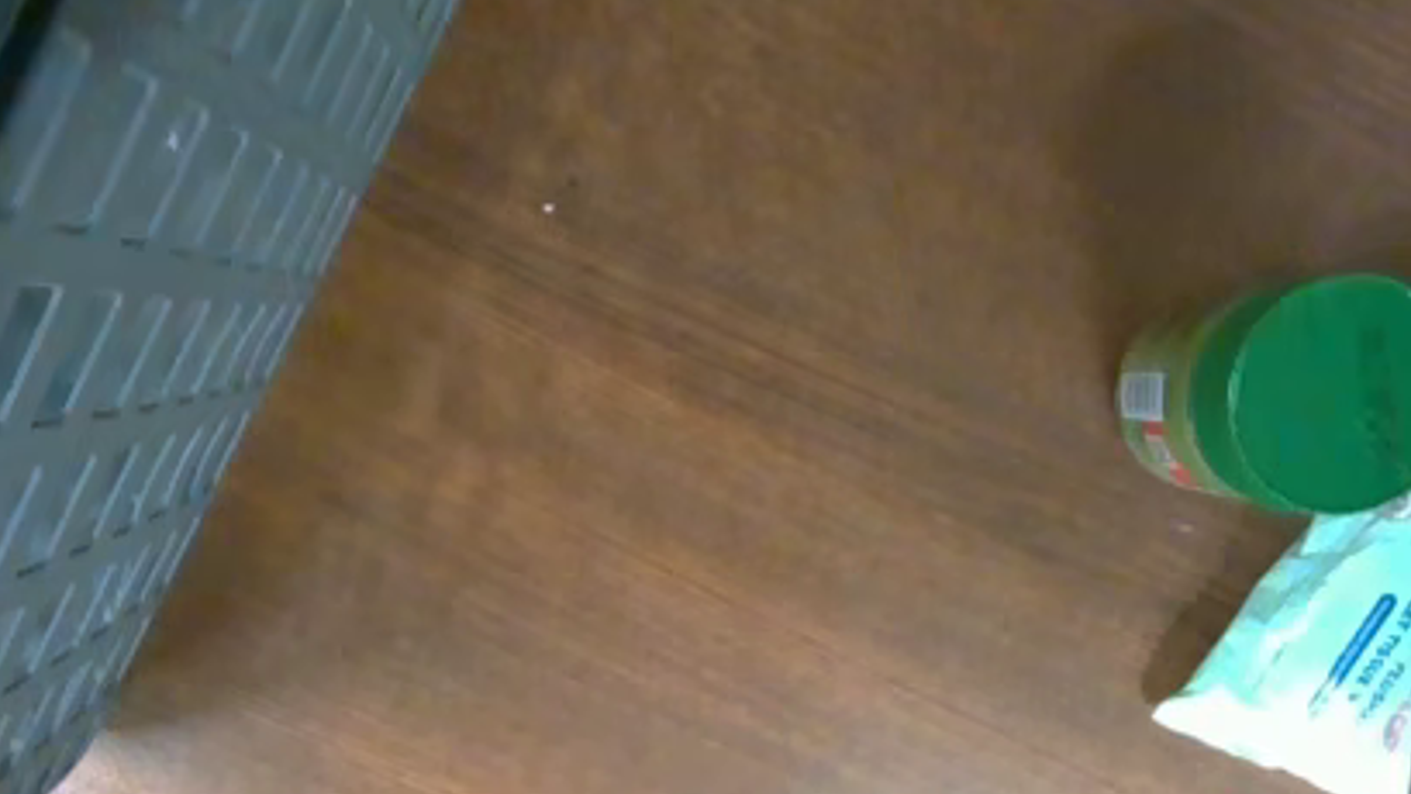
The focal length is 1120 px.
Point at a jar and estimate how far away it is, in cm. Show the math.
Position in the image: (1288, 398)
Endpoints: (1272, 292), (1316, 512)
Apparent span = sqrt((1316 - 1272)^2 + (512 - 292)^2) = 224 px
Real span: about 6.2 cm
Distance = focal length * real span / apparent span = 1120 * 6.2 / 224 = 31.0 cm
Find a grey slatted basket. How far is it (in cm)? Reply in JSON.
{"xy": [8, 353], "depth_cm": 18.2}
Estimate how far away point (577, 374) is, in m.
0.388
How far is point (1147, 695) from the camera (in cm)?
40.1
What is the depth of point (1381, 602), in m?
0.361
